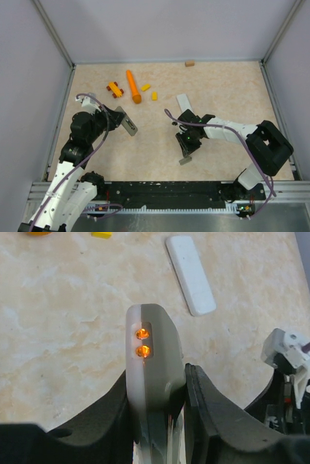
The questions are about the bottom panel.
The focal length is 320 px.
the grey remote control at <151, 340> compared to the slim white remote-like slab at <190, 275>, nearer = grey remote control
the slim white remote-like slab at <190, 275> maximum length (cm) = 13.4
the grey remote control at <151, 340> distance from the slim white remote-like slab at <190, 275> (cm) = 40.0
